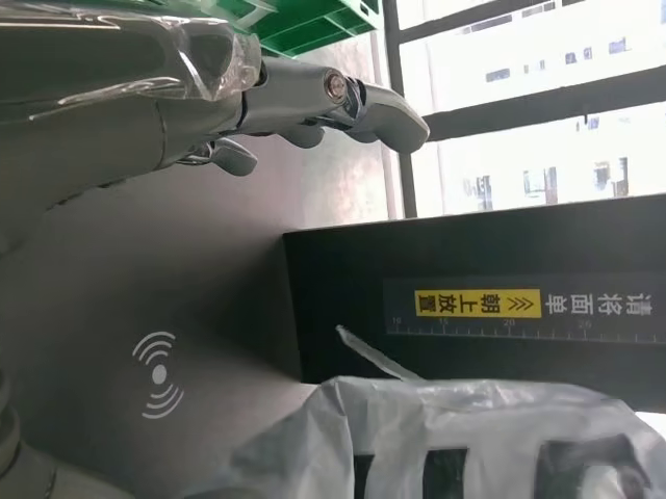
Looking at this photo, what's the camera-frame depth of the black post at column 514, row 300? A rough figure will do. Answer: 13 in.
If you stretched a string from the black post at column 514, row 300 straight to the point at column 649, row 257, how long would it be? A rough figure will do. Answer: 3 in.
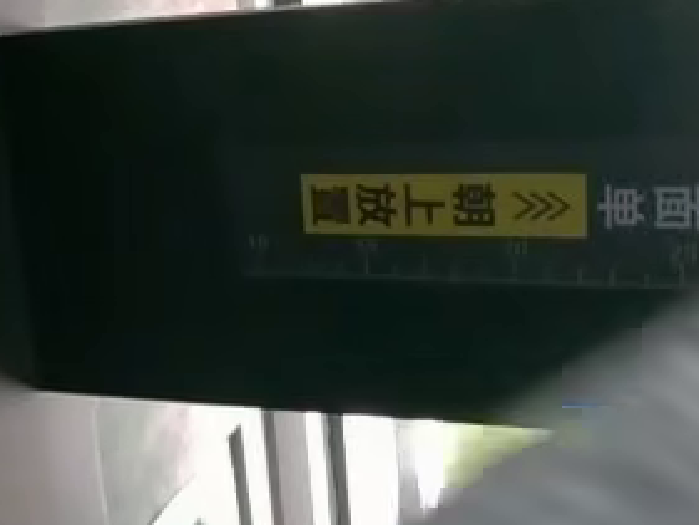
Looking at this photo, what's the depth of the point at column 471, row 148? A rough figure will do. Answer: 14 in.
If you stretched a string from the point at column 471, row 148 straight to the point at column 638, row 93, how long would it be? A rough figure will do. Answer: 2 in.
